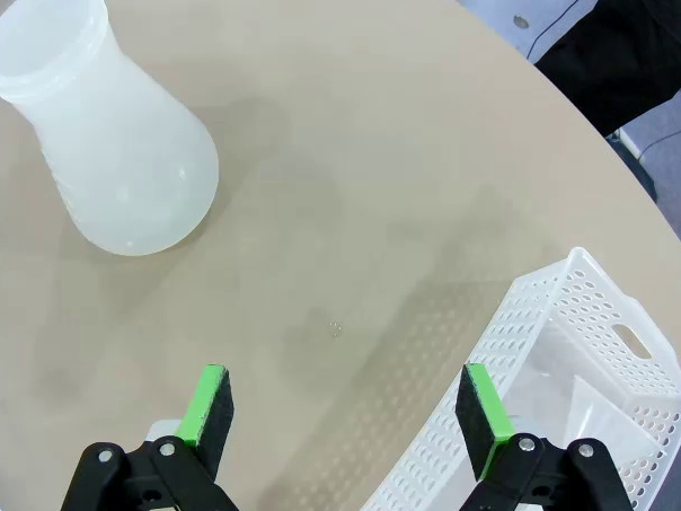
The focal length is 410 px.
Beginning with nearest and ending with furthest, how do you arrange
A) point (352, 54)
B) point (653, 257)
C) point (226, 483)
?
point (226, 483), point (352, 54), point (653, 257)

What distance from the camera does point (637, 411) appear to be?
0.29 metres

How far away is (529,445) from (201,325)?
20.8 cm

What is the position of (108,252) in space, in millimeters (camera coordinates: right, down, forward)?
(-153, -3, 241)

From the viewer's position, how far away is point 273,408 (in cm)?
24.8

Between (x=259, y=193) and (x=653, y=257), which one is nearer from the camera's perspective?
(x=259, y=193)

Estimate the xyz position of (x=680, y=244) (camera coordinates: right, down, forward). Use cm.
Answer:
(38.8, -1.4, 35.1)

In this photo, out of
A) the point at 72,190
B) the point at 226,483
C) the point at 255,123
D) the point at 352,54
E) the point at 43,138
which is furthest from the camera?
the point at 352,54

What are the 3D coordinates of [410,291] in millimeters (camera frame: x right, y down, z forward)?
(48, 25, 277)

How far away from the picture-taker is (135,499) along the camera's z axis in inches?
3.43

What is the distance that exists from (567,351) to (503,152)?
17.2cm

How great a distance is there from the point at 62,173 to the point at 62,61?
0.230 feet

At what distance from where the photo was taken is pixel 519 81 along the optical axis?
12.89 inches

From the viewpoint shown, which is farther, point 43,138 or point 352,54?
point 352,54

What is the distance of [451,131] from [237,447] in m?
0.28

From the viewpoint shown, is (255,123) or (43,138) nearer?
(43,138)

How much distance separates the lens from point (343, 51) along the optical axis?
0.29 m

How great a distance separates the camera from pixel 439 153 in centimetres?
29.7

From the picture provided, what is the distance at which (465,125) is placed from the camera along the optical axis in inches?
12.06

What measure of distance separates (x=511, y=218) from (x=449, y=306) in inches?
3.52

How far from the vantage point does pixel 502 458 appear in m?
0.09

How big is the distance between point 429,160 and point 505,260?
0.10 meters

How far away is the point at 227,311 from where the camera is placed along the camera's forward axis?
0.25 m
